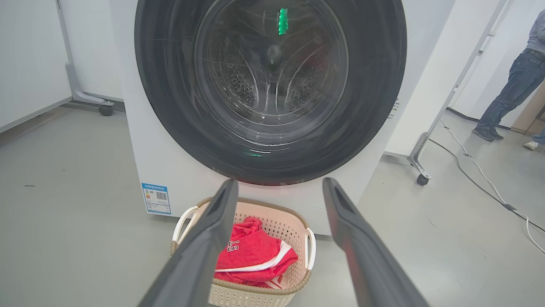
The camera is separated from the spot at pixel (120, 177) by 0.72 m.
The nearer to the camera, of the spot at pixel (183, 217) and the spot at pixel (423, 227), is the spot at pixel (183, 217).
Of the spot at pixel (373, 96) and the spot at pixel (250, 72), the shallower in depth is the spot at pixel (373, 96).
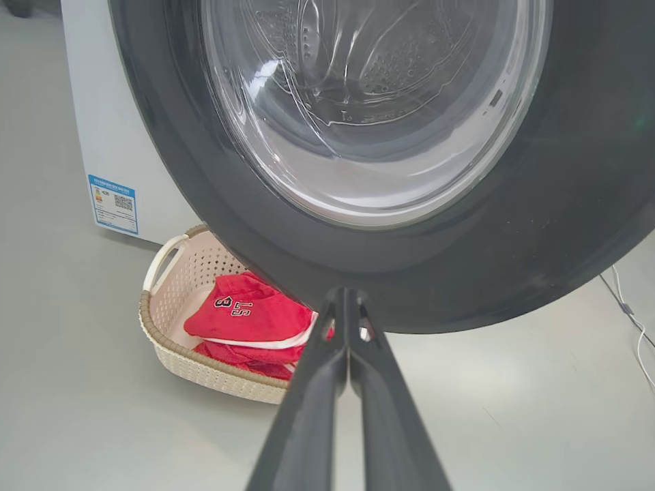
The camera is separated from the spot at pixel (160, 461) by 0.38 m.
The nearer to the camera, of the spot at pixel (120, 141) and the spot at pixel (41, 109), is the spot at pixel (120, 141).
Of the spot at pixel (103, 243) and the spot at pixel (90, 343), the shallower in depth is the spot at pixel (90, 343).
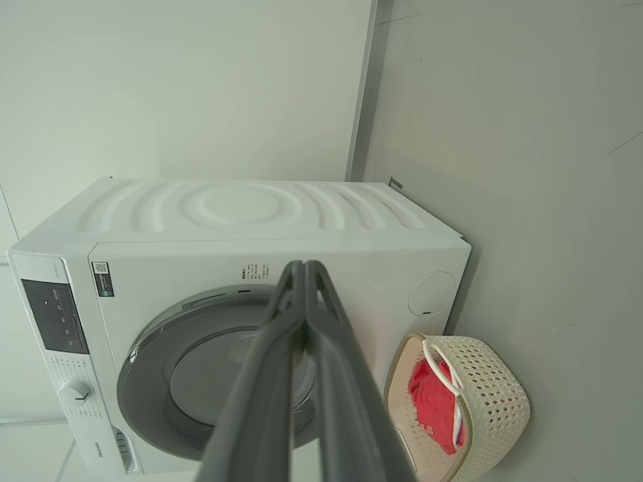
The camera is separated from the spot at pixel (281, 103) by 0.76 m.
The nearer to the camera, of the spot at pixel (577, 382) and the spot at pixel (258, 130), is the spot at pixel (577, 382).
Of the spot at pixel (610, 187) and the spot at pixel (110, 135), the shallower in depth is the spot at pixel (610, 187).
